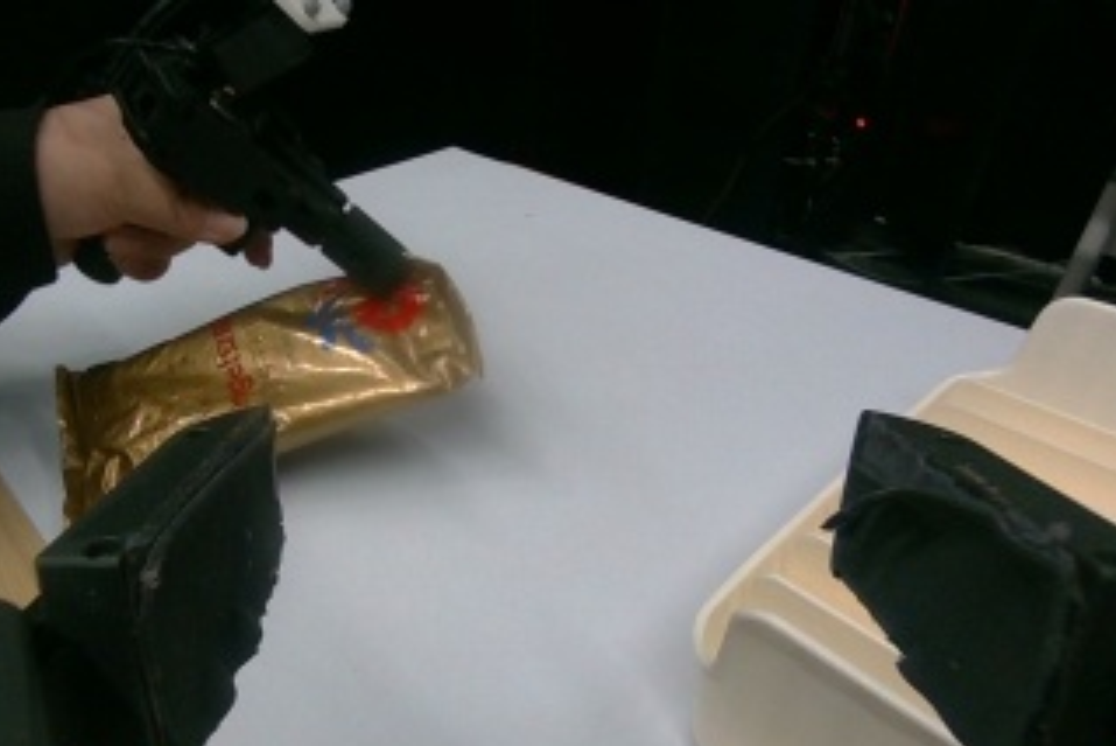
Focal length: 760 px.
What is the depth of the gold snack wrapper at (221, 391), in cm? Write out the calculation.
Real span: about 19.3 cm
Endpoints: (60, 446), (465, 310)
Span in the image = sqrt((465 - 60)^2 + (446 - 310)^2) = 427 px
Depth = focal length * real span / span in the image = 760 * 19.3 / 427 = 34.4 cm
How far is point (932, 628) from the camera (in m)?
0.081
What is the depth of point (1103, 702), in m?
0.065
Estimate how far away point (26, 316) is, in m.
0.494
